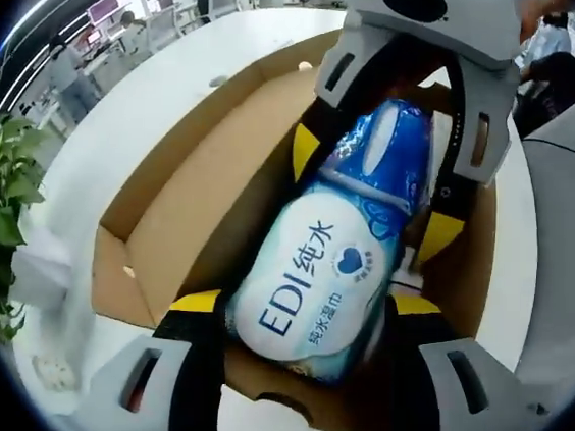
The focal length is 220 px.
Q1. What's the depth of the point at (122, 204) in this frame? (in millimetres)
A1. 172 mm

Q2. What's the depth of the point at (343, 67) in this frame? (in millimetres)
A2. 100 mm

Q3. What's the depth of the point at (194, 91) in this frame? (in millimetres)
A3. 337 mm

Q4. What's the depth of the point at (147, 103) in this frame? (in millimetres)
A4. 357 mm

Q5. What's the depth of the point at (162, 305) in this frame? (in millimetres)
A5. 104 mm

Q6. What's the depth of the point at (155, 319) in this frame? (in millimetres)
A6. 98 mm

